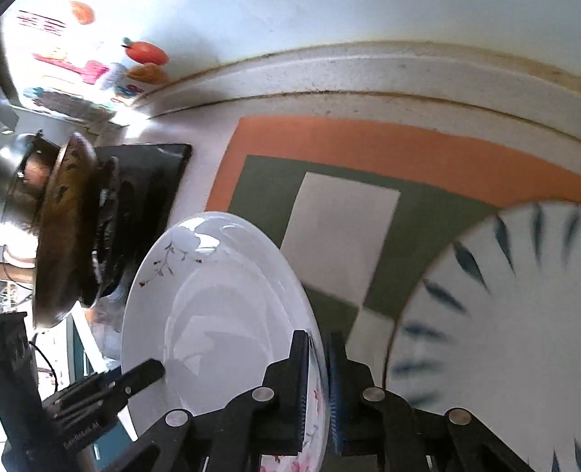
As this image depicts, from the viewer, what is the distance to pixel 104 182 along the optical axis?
1.040ft

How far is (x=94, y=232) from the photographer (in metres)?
0.288

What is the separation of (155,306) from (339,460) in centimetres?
19.2

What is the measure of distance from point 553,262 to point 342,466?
0.675 feet

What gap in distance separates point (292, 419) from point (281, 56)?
24.7 cm

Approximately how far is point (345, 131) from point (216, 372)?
0.665 ft

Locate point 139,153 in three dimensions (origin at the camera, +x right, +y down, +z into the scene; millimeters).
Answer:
(-272, -153, 434)

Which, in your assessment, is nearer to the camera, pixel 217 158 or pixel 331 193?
pixel 331 193

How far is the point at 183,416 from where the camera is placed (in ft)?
0.202

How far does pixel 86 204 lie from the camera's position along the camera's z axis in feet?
0.896

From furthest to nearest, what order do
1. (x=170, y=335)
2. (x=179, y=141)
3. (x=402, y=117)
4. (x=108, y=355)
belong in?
1. (x=108, y=355)
2. (x=179, y=141)
3. (x=170, y=335)
4. (x=402, y=117)

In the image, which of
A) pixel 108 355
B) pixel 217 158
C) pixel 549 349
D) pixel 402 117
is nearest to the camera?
pixel 549 349

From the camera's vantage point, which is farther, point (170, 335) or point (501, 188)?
point (170, 335)

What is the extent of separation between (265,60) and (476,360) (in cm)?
28.2

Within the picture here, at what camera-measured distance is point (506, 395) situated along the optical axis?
10.8cm

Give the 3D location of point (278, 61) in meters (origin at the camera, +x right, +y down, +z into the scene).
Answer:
(-0.014, -0.153, 0.209)

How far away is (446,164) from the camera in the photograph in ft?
0.521

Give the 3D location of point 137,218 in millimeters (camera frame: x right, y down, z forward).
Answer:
(-219, -30, 359)

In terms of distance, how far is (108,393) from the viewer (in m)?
0.169

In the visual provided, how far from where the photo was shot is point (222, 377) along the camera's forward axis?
0.169 meters

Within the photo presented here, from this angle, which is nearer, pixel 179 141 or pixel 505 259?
pixel 505 259

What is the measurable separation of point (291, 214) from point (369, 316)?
10.0 centimetres

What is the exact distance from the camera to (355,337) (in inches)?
6.83
